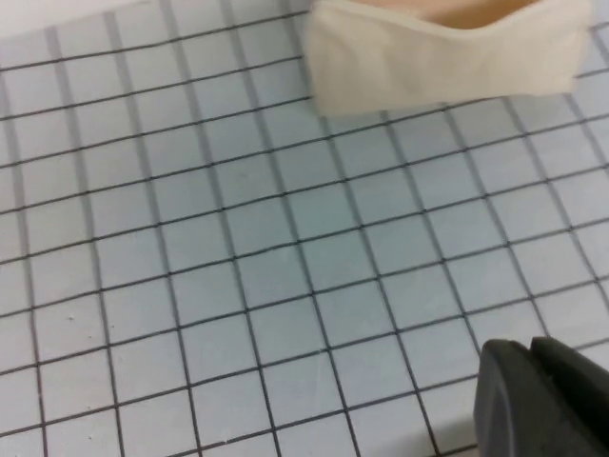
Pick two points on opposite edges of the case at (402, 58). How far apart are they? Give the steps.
Real size ≈ 21.0 cm
Opposite edges: (305, 58), (582, 58)
Size in the image = 582 - 305 = 277 px
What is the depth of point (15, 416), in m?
0.392
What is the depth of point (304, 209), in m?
0.445
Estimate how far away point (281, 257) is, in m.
0.430
